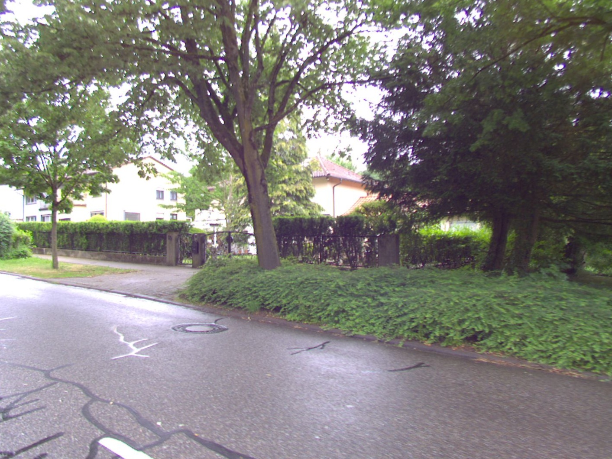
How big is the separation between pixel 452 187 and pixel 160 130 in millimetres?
8949

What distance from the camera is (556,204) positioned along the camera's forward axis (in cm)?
1048

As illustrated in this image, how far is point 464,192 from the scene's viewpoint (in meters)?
11.1

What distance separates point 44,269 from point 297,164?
12.4m

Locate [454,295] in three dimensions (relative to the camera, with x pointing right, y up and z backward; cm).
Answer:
(221, -96, -678)

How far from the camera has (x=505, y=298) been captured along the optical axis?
6.64m

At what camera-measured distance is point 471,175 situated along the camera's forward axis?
12.2 meters

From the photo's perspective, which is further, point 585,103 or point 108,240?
point 108,240

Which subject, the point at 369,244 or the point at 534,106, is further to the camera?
the point at 369,244

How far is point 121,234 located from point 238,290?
13.1m

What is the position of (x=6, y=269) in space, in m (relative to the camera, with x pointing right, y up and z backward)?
(-12.03, -1.59, -16.31)

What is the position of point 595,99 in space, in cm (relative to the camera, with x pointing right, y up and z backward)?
(618, 273, -990)

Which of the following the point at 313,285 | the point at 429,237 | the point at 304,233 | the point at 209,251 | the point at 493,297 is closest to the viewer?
the point at 493,297

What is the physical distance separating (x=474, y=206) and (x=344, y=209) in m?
21.6

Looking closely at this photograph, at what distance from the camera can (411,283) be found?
26.5 feet

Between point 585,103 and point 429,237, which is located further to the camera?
point 429,237

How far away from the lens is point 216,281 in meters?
9.56

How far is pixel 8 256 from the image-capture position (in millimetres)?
19718

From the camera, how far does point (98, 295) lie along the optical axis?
1048 cm

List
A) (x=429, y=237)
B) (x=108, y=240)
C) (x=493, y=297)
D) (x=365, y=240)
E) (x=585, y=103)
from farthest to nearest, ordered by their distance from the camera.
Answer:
(x=108, y=240)
(x=429, y=237)
(x=365, y=240)
(x=585, y=103)
(x=493, y=297)

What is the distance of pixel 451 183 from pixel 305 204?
34.2ft

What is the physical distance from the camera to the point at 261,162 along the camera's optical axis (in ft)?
31.3

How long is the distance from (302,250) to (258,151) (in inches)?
212
